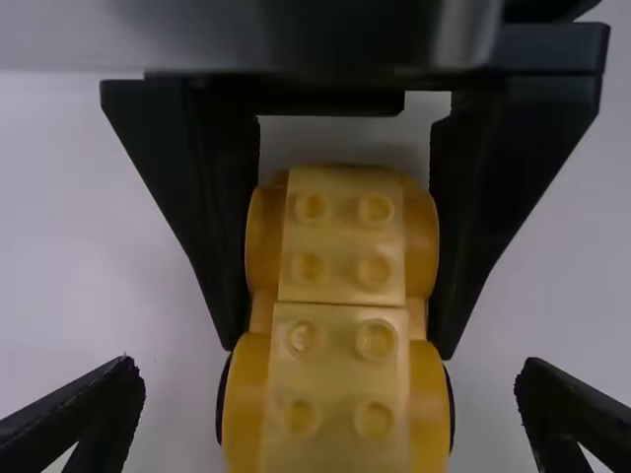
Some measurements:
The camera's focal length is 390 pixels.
Can you tell how far the surface at [238, 347] is from the camera?
A) 99 millimetres B) 51 millimetres
A
How far is the surface at [253, 112] from the surface at [61, 390]?
A) 59 millimetres B) 38 millimetres C) 142 millimetres D) 92 millimetres
D
The surface at [61, 390] — depth?
A) 144 millimetres B) 37 millimetres C) 73 millimetres D) 19 millimetres
C
